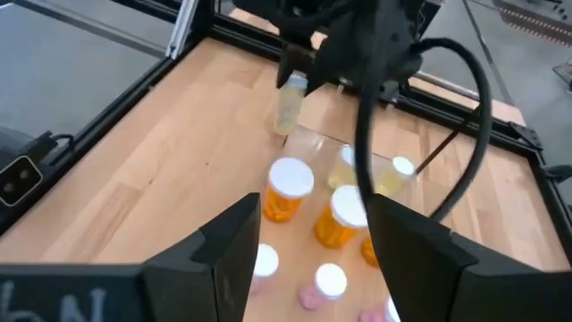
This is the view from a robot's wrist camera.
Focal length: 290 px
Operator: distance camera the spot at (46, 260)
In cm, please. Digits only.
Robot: 28.8
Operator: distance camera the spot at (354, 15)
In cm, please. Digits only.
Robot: 20.5
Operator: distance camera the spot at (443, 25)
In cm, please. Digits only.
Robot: 321.3
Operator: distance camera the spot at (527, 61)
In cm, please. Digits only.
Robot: 324.3
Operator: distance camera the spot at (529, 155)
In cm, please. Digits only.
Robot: 59.2
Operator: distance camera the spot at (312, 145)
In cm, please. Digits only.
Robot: 41.5
